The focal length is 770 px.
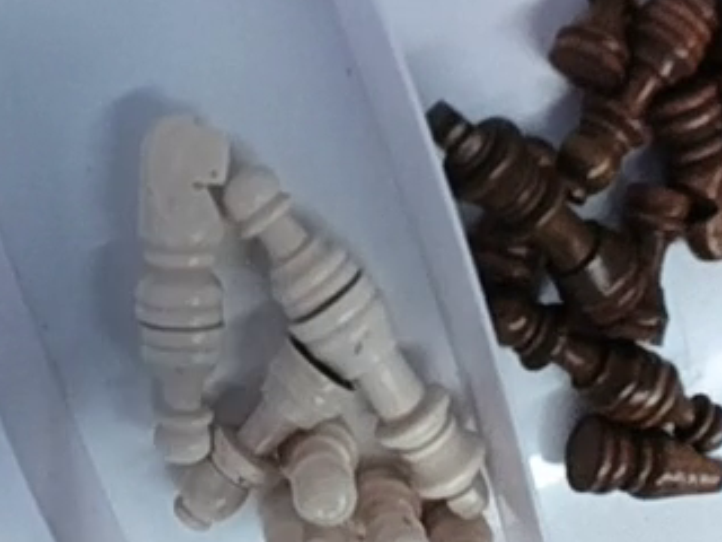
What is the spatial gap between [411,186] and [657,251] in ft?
0.174

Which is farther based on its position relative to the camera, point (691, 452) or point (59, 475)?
point (691, 452)

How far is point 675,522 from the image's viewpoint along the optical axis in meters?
0.171

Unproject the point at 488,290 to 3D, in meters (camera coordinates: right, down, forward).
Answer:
(0.024, 0.004, 0.146)

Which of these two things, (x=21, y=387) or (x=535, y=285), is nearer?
(x=21, y=387)

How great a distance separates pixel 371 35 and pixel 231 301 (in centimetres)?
5.6

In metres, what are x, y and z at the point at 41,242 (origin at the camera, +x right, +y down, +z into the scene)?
(-0.062, -0.005, 0.141)

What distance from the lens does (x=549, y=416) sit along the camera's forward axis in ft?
0.519

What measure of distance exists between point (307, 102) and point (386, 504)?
78mm

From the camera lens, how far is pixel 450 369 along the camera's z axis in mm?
153

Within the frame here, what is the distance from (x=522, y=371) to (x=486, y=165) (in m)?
0.050

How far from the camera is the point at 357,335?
0.450ft

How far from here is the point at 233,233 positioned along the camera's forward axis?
0.141 m

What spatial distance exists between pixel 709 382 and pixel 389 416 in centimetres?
8.0

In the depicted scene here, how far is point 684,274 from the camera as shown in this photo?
162 millimetres

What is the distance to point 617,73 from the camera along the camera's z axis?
0.459ft

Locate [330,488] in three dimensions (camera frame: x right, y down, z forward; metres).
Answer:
(-0.005, 0.038, 0.132)

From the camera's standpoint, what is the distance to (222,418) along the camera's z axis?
146mm

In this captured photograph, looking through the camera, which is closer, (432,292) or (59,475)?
(59,475)

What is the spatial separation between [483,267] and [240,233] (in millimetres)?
45

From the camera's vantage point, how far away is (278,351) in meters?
0.141
